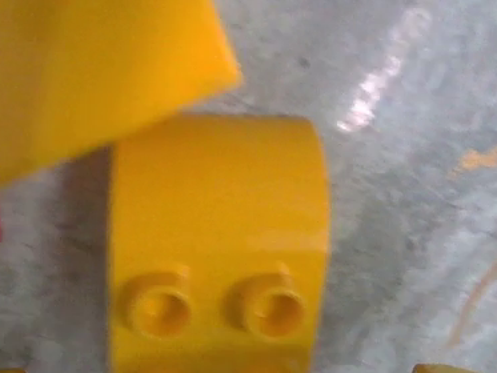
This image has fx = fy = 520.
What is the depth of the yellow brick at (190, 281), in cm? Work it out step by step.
Real span ≈ 3.1 cm
Opposite edges: (108, 281), (324, 281)
Span in the image = 324 − 108 = 216 px
Distance from the camera = focal length × real span / span in the image = 520 × 3.1 / 216 = 7.5 cm
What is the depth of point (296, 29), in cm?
8.3
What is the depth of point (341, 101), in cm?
8.8
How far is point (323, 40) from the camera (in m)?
0.084
